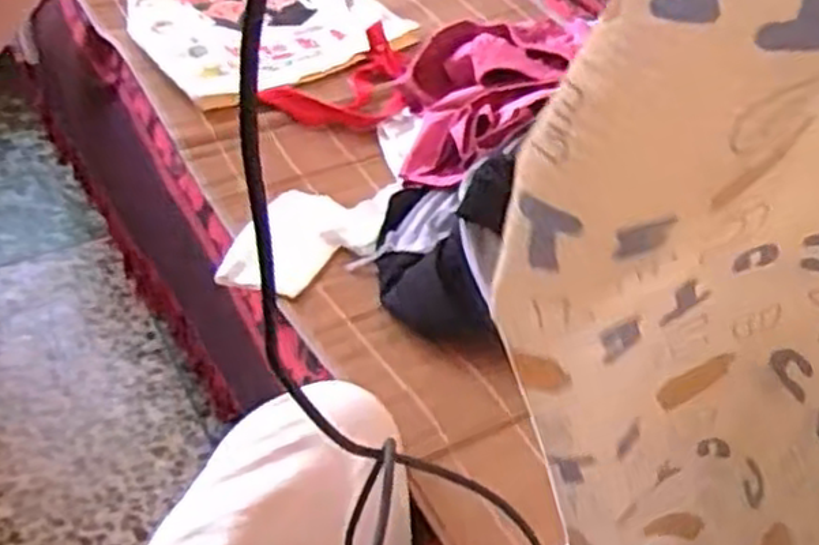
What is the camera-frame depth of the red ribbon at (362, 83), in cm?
108.5
